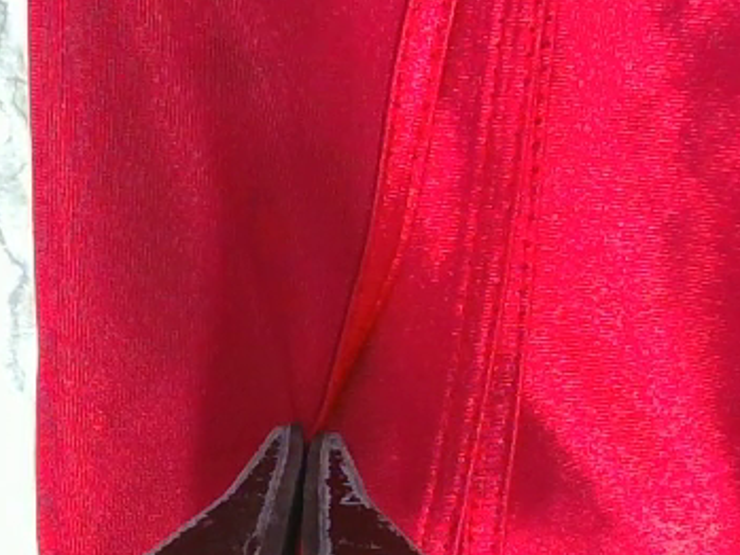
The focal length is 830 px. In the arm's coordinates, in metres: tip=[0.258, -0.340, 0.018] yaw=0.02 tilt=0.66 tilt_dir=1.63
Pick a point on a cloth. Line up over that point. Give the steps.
Cloth: at (545, 166)
Where the gripper would land: (309, 449)
Offset right in the picture ≈ 0.038 m
Offset up in the picture ≈ 0.050 m
Picture right, in the arm's axes = (cos(yaw), sin(yaw)) = (cos(0.02), sin(0.02)) = (1.000, 0.020)
Picture up, in the arm's axes = (-sin(yaw), cos(yaw)) = (-0.020, 1.000)
Move = offset right * picture right + offset up * picture up = 0.038 * (1.000, 0.020) + 0.050 * (-0.020, 1.000) = (0.037, 0.051) m
New position = tip + move = (0.258, -0.340) + (0.037, 0.051) = (0.295, -0.289) m
Length of the move = sqrt(0.037^2 + 0.051^2) = 0.063 m
Lined up already (within 0.02 m)? 0.063 >= 0.02, so no
